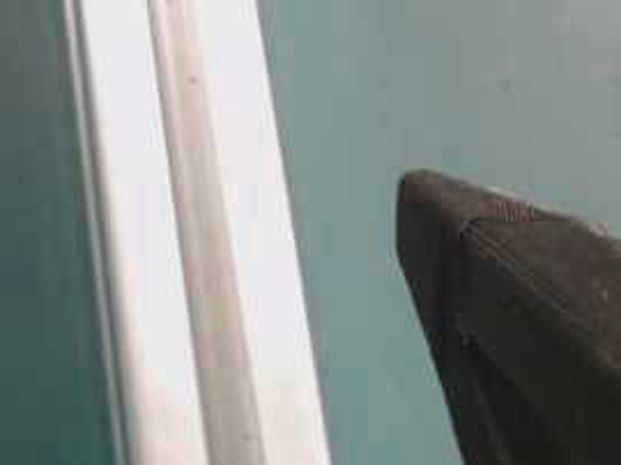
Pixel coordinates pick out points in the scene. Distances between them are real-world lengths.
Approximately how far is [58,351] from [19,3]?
0.066 metres

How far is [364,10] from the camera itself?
282mm

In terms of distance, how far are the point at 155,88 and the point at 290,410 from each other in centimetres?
5.6

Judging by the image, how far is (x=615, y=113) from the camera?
0.947ft

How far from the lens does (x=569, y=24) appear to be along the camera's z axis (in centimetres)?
29.2

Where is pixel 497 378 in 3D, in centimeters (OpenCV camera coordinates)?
(1.7, 1.3, 14.0)

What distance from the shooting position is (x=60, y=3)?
0.872 ft

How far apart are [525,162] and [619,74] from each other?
0.029m

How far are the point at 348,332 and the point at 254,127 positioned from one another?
44 millimetres

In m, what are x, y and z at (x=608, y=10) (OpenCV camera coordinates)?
(0.059, -0.044, 0.296)

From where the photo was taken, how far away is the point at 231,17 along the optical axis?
0.242 metres

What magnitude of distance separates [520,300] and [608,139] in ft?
0.560

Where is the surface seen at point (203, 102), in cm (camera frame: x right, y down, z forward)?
(-1.7, -2.1, 23.7)

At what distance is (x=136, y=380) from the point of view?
22.2 centimetres

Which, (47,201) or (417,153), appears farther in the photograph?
(417,153)

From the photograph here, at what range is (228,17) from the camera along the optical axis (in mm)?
242

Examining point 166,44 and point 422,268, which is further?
point 166,44

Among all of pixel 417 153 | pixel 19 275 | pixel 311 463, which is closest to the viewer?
pixel 311 463

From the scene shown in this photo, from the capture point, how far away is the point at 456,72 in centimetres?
28.3

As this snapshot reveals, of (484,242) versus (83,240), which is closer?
(484,242)

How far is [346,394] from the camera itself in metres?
0.257

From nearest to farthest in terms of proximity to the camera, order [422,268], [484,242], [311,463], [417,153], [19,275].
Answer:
[484,242]
[422,268]
[311,463]
[19,275]
[417,153]
